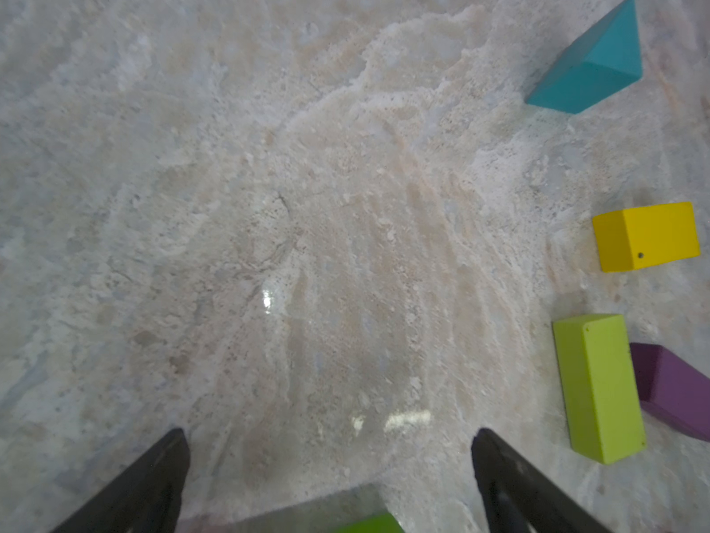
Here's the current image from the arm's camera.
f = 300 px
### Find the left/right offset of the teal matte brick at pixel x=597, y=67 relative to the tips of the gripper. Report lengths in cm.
12.2 cm right

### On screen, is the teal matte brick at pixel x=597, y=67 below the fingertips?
no

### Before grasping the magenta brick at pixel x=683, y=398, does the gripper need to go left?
no

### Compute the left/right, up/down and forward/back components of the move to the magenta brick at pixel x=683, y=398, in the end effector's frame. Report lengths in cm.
18.2 cm right / 3.7 cm down / 4.8 cm forward

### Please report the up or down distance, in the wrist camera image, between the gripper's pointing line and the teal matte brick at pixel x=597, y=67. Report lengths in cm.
10.4 cm up

